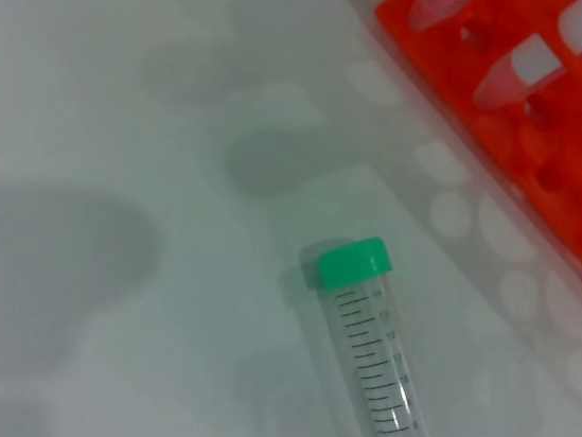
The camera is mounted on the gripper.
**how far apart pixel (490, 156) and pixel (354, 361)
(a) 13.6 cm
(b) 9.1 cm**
b

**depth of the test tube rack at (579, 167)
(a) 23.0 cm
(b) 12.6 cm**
a

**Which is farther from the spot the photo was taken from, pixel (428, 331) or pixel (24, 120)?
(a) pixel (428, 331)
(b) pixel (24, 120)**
a

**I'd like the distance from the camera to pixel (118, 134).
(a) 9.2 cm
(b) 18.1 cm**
b

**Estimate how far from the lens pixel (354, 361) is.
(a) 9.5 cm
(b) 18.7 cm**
b

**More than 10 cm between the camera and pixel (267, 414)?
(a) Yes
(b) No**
a

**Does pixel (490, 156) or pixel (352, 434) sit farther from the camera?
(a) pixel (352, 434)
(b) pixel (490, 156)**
b

